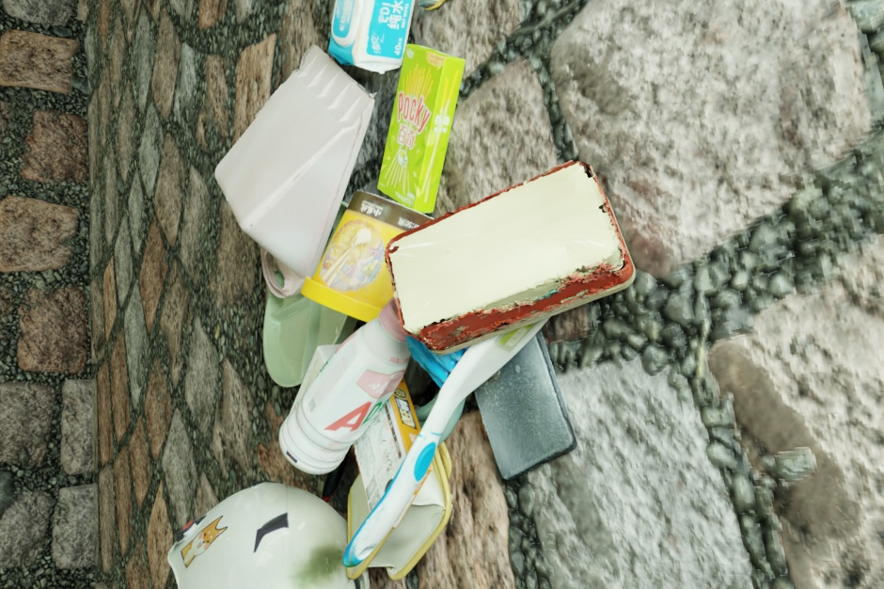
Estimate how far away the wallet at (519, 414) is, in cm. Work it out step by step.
Opposite edges: (530, 339), (568, 453)
Real size ≈ 10.0 cm
Apparent size = sqrt((568 - 530)^2 + (453 - 339)^2) = 120 px
Focal length ≈ 860 px
Distance = focal length * real size / apparent size = 860 * 10.0 / 120 = 71.7 cm
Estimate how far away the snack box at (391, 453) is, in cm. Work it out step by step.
Opposite edges: (404, 382), (372, 509)
Real size ≈ 12.1 cm
Apparent size = sqrt((404 - 372)^2 + (509 - 382)^2) = 131 px
Distance = focal length * real size / apparent size = 860 * 12.1 / 131 = 79.4 cm
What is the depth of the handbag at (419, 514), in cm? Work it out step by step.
Opposite edges: (392, 402), (392, 578)
Real size ≈ 18.0 cm
Apparent size = 578 - 402 = 176 px
Distance = focal length * real size / apparent size = 860 * 18.0 / 176 = 88.0 cm
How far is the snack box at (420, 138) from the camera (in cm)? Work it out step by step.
Opposite edges: (436, 50), (403, 205)
Real size ≈ 16.0 cm
Apparent size = sqrt((436 - 403)^2 + (205 - 50)^2) = 158 px
Distance = focal length * real size / apparent size = 860 * 16.0 / 158 = 87.1 cm
